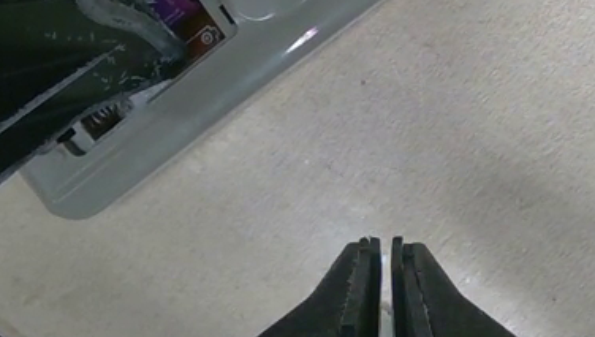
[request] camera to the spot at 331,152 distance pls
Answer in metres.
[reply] Approximately 0.188 m.
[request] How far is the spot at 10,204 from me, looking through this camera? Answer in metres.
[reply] Approximately 0.219 m.
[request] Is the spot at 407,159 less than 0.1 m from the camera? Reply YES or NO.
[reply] NO.
